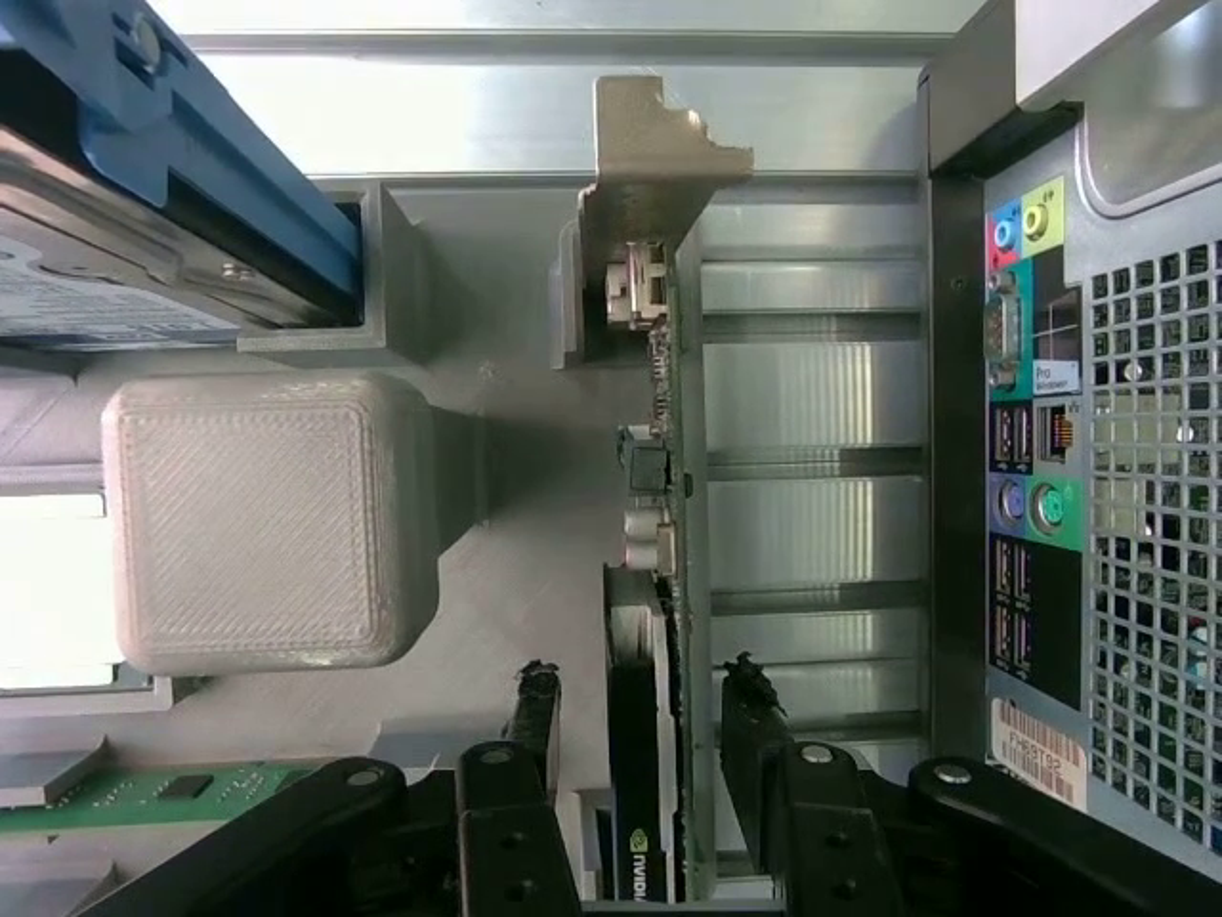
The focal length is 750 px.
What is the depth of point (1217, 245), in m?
0.13
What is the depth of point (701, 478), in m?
0.22
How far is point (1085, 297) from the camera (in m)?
0.16
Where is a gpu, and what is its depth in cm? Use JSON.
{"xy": [634, 772], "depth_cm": 13.8}
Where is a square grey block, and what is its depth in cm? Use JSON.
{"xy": [270, 526], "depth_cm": 6.8}
